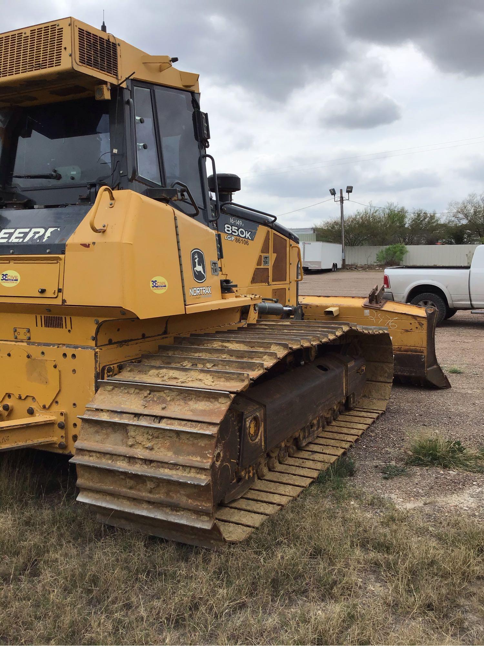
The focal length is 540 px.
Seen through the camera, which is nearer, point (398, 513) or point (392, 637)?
point (392, 637)

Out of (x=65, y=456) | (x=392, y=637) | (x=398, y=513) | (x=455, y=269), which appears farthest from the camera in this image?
(x=455, y=269)

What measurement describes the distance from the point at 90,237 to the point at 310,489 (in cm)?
231

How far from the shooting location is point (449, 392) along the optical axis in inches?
281

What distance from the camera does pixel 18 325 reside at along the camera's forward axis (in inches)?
148

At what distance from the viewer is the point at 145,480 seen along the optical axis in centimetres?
291

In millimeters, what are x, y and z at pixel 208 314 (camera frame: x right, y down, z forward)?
(-263, -69, 4340)

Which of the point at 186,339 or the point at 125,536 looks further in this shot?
the point at 186,339

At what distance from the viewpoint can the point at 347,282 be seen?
92.0 feet

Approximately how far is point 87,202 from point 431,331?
4.86 meters

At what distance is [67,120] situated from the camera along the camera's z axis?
12.9ft

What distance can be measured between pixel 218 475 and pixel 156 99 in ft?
8.89

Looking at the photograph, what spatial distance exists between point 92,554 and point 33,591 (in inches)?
15.7

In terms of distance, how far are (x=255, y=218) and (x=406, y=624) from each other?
4.95 meters

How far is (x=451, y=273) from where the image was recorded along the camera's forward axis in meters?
13.1

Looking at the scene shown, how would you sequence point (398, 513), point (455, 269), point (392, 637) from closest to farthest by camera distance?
point (392, 637) → point (398, 513) → point (455, 269)

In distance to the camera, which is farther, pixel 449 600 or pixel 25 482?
pixel 25 482

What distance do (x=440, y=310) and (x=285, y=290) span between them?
7.33m

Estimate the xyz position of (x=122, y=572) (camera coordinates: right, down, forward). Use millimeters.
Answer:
(-623, 1302, 2842)

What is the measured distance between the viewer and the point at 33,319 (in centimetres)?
367

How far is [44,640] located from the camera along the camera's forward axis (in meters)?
2.44

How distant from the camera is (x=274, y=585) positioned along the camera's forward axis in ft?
9.29

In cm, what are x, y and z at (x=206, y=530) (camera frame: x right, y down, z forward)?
(-18, 109, 286)
